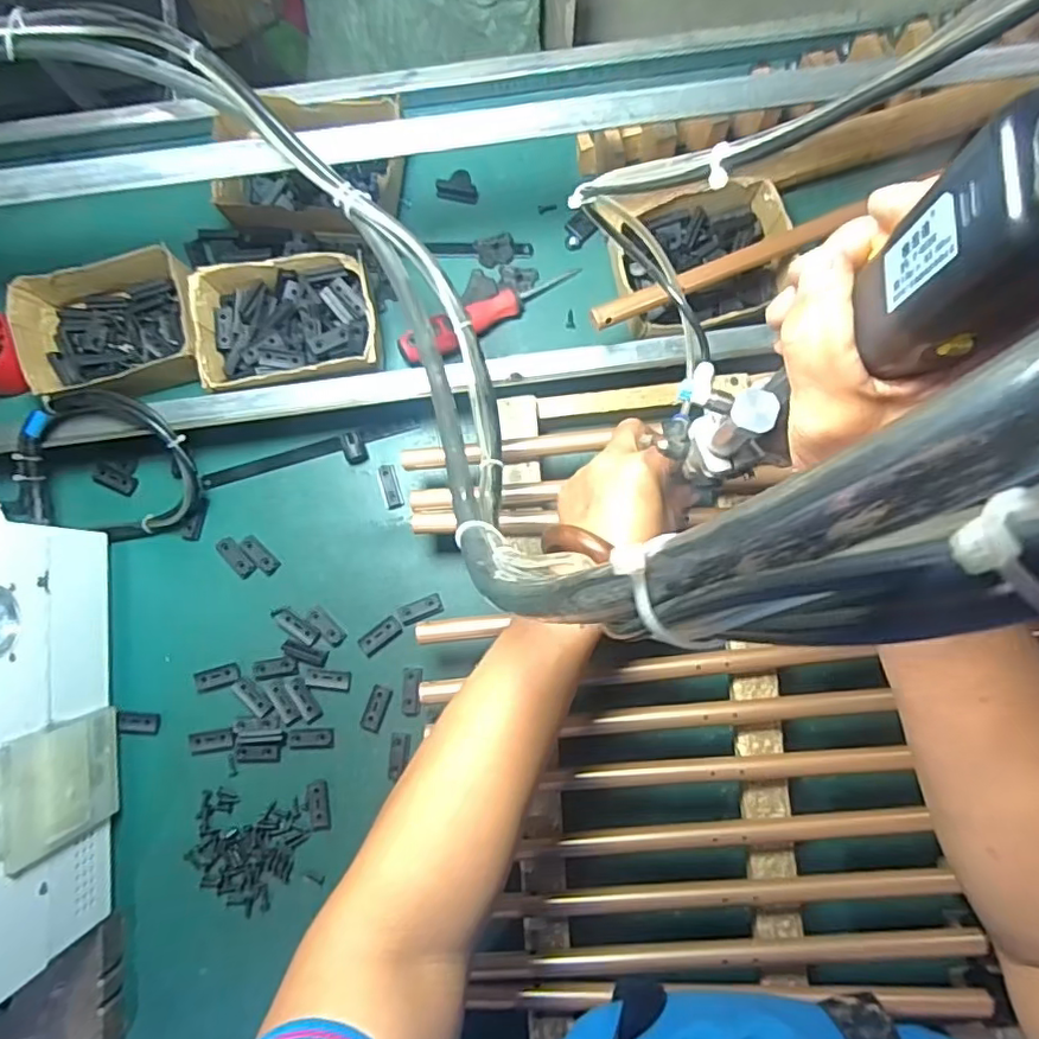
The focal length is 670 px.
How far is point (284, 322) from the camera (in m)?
0.52
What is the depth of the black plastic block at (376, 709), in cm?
54.2
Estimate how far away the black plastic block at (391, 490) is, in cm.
55.4
